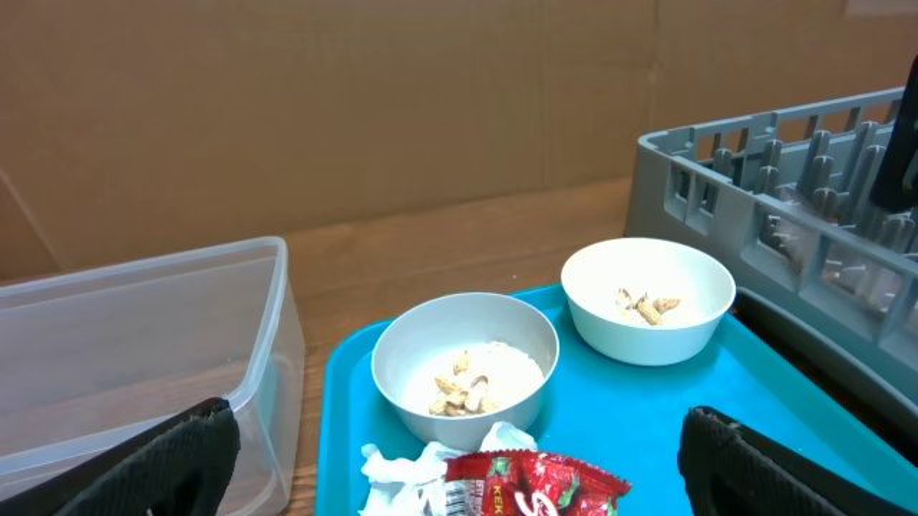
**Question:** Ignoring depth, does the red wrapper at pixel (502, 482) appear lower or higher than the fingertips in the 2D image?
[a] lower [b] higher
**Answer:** a

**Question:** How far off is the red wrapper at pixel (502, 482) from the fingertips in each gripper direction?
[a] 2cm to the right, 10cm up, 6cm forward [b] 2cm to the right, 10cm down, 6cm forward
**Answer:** b

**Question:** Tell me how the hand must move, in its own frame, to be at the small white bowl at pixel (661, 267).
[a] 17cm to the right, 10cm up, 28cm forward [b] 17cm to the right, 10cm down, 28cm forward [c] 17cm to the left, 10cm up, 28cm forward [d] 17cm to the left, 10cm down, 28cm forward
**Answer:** b

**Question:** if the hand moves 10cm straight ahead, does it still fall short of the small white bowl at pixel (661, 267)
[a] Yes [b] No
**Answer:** a

